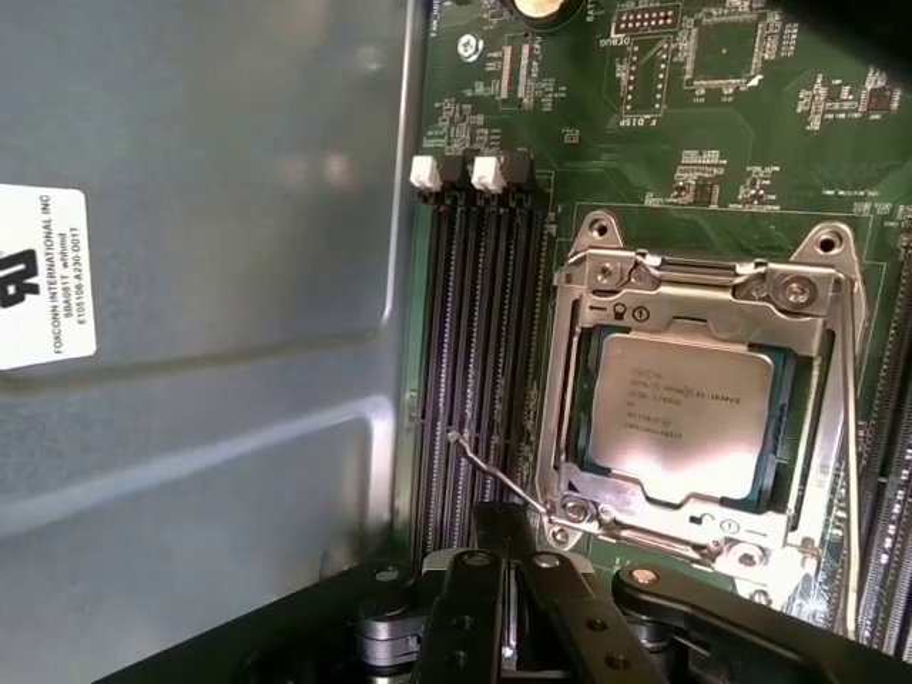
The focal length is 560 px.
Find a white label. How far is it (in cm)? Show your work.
Location: (46, 281)
Edge pixels: (48, 188), (48, 361)
Apparent size = 361 - 188 = 173 px
Actual size ~ 3.0 cm
Distance from the camera = focal length * actual size / apparent size = 560 * 3.0 / 173 = 9.7 cm
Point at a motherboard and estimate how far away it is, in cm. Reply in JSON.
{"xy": [660, 321], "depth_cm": 14.6}
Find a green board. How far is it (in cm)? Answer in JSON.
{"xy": [733, 99], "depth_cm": 14.0}
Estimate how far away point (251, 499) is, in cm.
15.1
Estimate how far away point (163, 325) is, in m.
0.12
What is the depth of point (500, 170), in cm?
15.5
